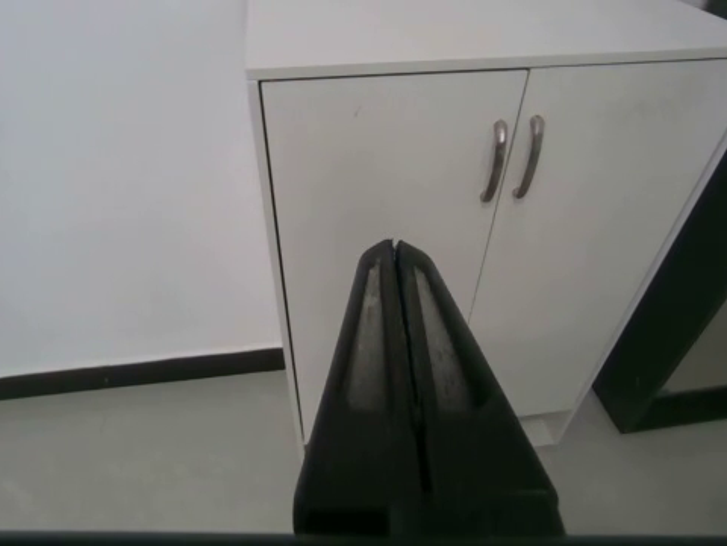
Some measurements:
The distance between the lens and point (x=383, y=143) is 45.8 cm.
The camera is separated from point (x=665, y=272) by 83.9 cm.
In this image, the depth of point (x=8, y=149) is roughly 68.5 cm.
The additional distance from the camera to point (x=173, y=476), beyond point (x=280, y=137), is 48.5 cm.
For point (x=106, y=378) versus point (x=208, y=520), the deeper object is point (x=106, y=378).
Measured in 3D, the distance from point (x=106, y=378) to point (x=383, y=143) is 84.6 cm.
